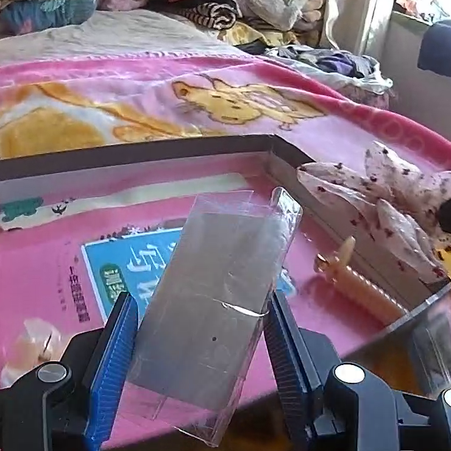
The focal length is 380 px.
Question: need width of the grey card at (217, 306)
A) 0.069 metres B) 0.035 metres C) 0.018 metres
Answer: B

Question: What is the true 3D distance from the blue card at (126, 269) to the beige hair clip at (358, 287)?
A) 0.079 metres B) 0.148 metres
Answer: B

